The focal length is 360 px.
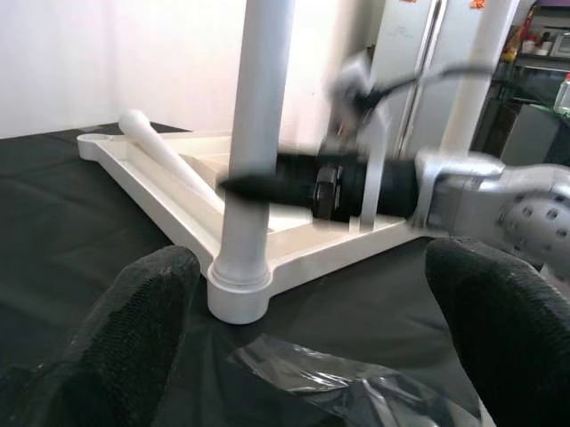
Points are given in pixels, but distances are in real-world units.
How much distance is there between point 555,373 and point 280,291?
276mm

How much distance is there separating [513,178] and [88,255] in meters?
0.354

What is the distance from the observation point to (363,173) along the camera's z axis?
0.244m

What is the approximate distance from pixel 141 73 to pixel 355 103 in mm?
817

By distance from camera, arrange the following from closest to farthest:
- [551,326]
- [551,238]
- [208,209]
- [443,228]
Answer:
[551,326], [551,238], [443,228], [208,209]

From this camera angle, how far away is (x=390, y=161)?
0.835ft

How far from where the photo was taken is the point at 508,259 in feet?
0.257

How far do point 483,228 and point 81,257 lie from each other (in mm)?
334

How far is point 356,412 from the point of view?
9.08 inches

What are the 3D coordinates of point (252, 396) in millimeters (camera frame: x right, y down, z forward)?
(-23, 116, 229)

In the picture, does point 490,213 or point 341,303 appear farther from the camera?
point 341,303

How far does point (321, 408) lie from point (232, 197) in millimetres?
151

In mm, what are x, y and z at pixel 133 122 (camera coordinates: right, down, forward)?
(-233, -137, 543)

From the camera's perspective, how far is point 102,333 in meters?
0.062

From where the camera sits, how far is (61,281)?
0.297 m

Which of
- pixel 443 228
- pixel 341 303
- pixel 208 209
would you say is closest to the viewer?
pixel 443 228

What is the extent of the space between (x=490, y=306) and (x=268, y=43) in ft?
0.647

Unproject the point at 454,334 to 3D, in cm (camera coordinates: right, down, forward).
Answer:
(4.1, 3.0, 8.8)

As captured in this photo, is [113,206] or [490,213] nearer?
[490,213]

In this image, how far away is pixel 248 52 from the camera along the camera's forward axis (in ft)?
0.751

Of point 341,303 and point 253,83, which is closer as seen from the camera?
point 253,83

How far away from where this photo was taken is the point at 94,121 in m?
0.826

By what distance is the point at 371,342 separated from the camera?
297 mm
